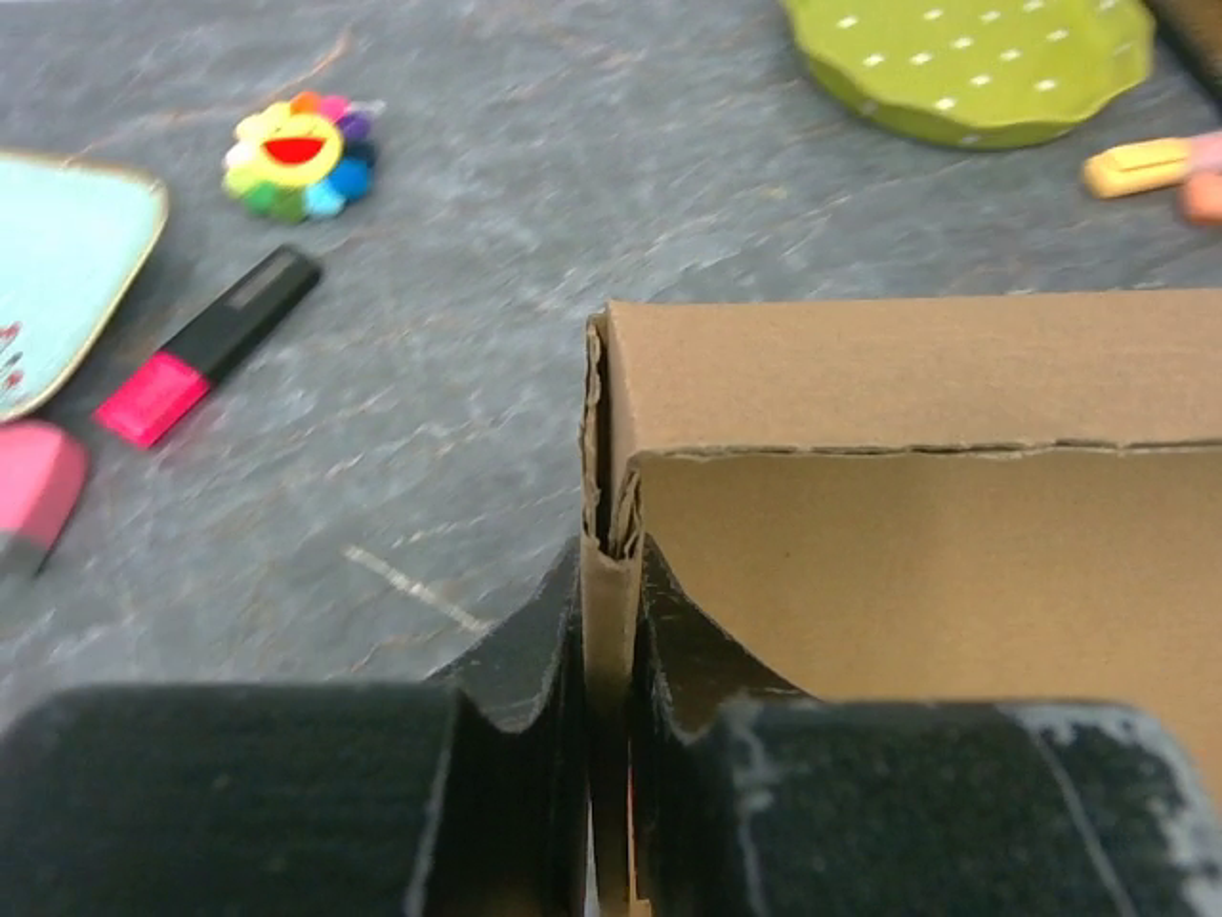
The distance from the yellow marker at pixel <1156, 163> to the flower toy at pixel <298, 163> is 0.407m.
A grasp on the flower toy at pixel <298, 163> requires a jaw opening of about 0.066m.
